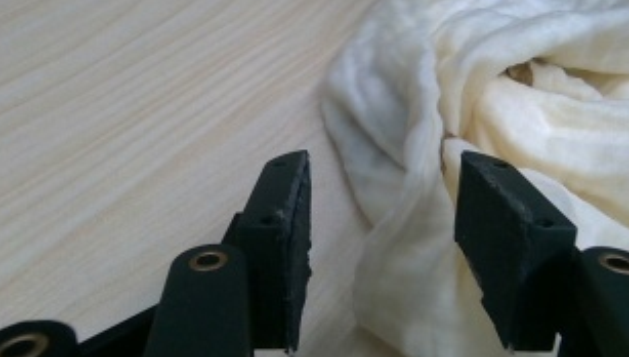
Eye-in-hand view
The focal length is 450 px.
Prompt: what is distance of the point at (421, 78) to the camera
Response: 11.8 cm

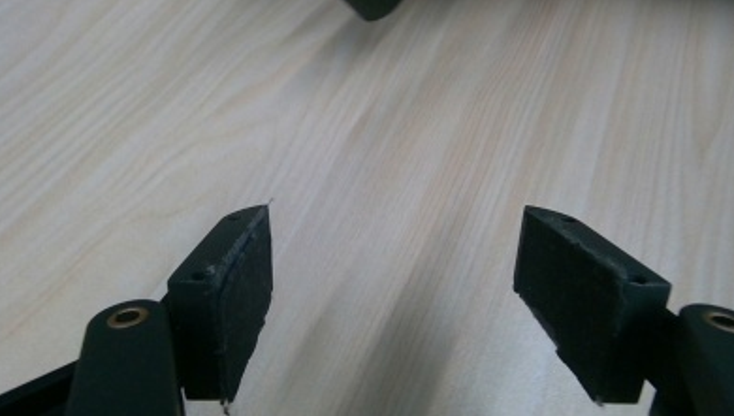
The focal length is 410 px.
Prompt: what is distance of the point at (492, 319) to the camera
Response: 13.4 cm

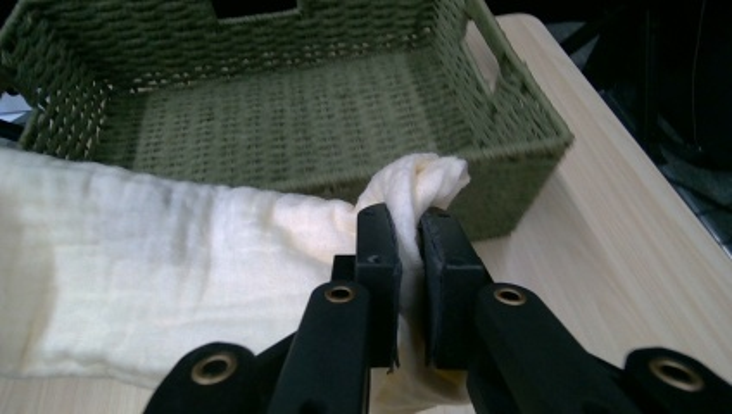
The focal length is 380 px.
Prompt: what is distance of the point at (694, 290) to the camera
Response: 27.5 cm

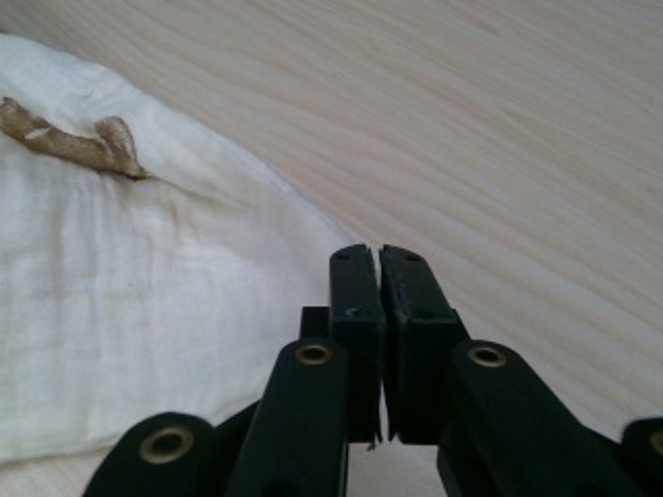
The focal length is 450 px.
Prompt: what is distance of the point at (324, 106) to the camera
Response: 21.6 cm

